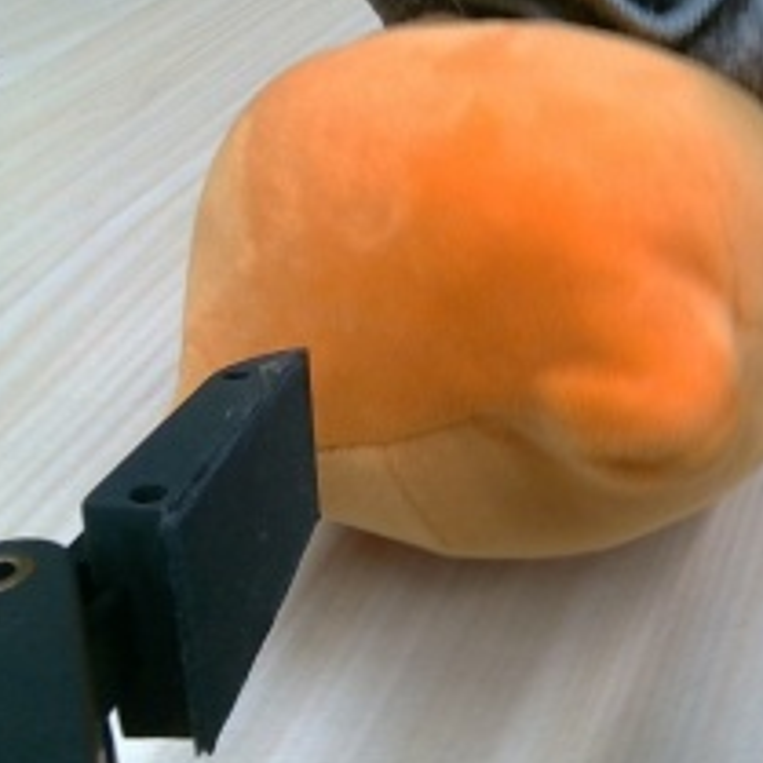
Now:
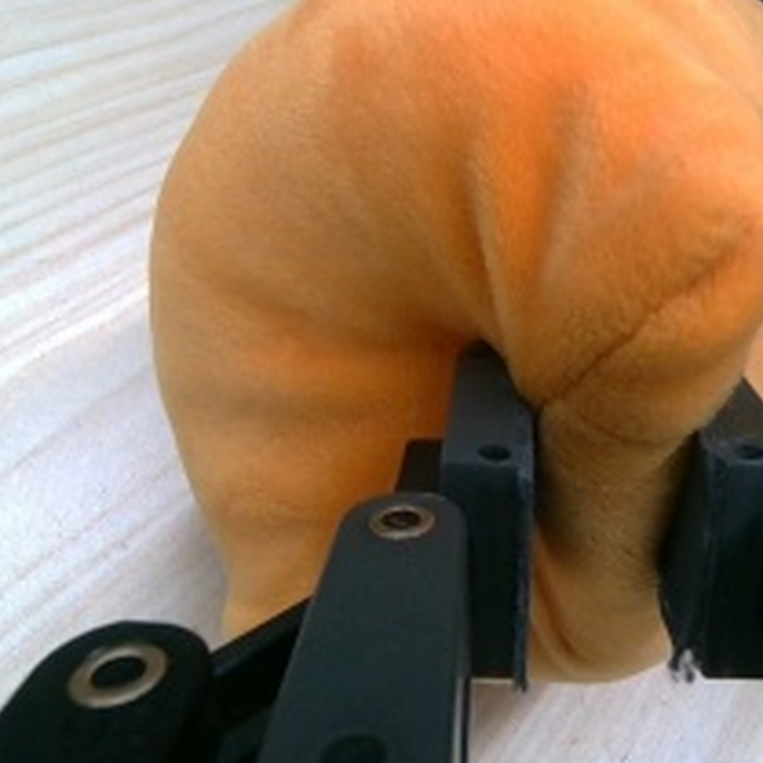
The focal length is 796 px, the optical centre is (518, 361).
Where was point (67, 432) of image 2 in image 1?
hidden
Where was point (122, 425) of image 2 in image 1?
hidden
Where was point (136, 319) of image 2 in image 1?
hidden
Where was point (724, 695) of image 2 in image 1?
out of view
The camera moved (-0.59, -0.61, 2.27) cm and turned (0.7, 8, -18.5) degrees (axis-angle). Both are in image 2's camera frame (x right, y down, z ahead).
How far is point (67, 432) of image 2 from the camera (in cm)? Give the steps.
Match in image 1: hidden, so can't triangulate
Estimated depth ≈ 16.4 cm
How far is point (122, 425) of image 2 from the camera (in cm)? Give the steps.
Match in image 1: hidden, so can't triangulate
Estimated depth ≈ 16.9 cm
